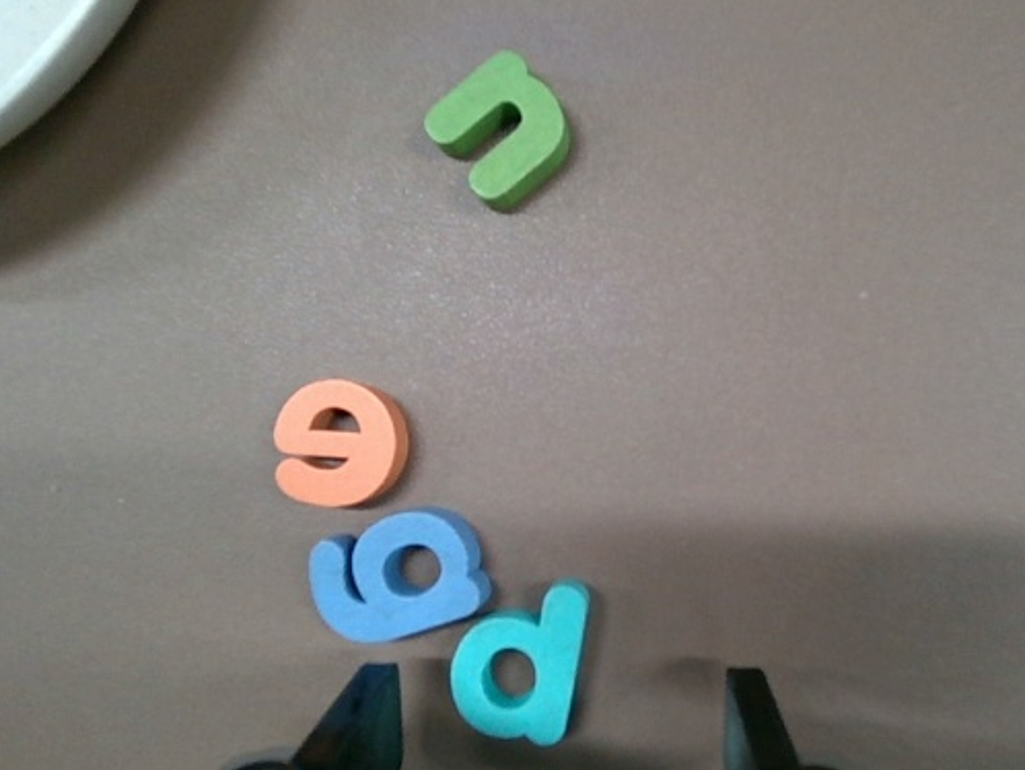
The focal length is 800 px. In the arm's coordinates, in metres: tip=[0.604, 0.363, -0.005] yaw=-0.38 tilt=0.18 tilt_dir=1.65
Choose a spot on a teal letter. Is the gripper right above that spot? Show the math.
Teal letter: pixel (548, 637)
Spot straight below the gripper: (568, 704)
Gap right in the image ≈ -0.002 m
Gap up in the image ≈ 0.016 m
Image right, in the arm's axes = (cos(yaw), sin(yaw)) = (cos(-0.38), sin(-0.38)) = (0.929, -0.371)
Image up, in the arm's axes = (-sin(yaw), cos(yaw)) = (0.371, 0.929)
Move = gap right * image right + gap up * image up = -0.002 * (0.929, -0.371) + 0.016 * (0.371, 0.929) = (0.004, 0.016) m
Target = tip + move = (0.604, 0.363) + (0.004, 0.016) = (0.608, 0.379) m
Distance to move = sqrt(0.004^2 + 0.016^2) = 0.016 m
Lined up (within 0.02 m)? 0.016 < 0.02, so yes
